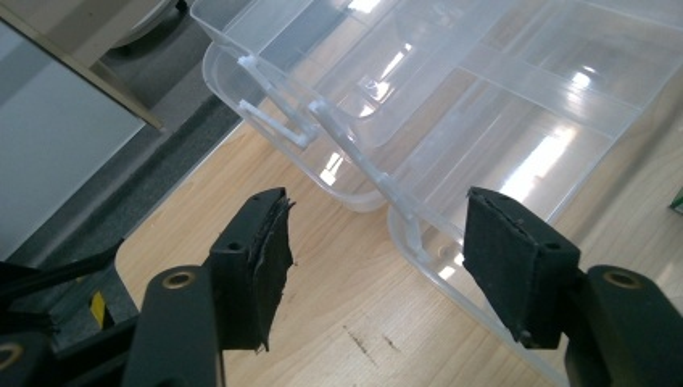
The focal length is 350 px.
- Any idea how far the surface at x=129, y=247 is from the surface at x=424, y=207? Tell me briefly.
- Close to 13.4 inches.
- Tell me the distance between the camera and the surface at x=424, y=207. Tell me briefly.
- Close to 12.8 inches.
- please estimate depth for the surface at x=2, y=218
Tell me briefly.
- Estimated at 45.2 inches.
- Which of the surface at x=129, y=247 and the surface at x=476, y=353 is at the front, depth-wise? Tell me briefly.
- the surface at x=476, y=353
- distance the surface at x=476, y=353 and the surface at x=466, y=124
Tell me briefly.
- About 8.2 inches apart.
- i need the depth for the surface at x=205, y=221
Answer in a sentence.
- It's roughly 15.4 inches from the lens.
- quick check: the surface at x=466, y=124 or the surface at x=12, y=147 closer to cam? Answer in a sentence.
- That would be the surface at x=466, y=124.
